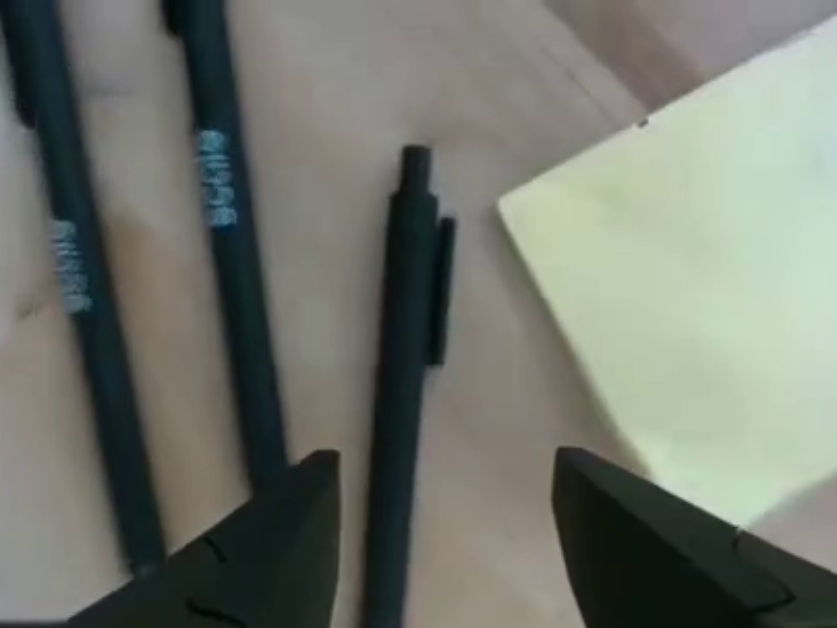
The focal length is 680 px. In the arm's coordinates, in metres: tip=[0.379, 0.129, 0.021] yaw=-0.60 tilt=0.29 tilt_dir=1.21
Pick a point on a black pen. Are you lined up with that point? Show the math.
Black pen: pixel (79, 231)
Spot straight below the gripper: (457, 448)
Offset right in the image ≈ -0.074 m
Offset up in the image ≈ 0.045 m
Image right, in the arm's axes = (cos(yaw), sin(yaw)) = (cos(-0.60), sin(-0.60)) = (0.825, -0.565)
Image up, in the arm's axes = (-sin(yaw), cos(yaw)) = (0.565, 0.825)
Move = offset right * image right + offset up * image up = -0.074 * (0.825, -0.565) + 0.045 * (0.565, 0.825) = (-0.036, 0.079) m
Goal = tip + move = (0.379, 0.129) + (-0.036, 0.079) = (0.343, 0.208) m
Distance to move = sqrt((-0.036)^2 + 0.079^2) = 0.087 m
Lined up (within 0.02 m)? 0.087 >= 0.02, so no
